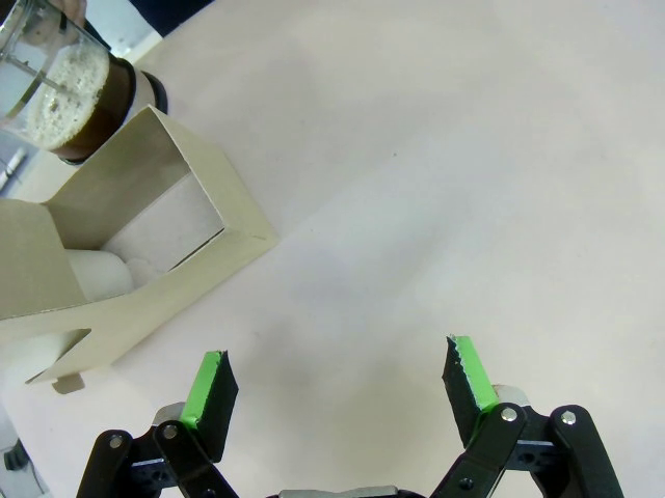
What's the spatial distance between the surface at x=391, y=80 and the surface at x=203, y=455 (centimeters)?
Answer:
25.2 centimeters
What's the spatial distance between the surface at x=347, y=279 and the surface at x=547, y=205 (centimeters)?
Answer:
14.5 centimeters
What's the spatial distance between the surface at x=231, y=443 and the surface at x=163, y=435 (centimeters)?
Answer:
18.4 centimeters
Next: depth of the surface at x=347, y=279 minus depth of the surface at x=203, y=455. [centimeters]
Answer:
16.1 centimeters
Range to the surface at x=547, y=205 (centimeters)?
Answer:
22.6 centimeters
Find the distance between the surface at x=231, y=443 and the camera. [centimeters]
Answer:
24.3 centimeters
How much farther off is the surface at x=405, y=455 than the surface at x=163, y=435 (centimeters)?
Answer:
14.2 centimeters
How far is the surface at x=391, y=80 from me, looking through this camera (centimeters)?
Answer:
24.6 centimeters
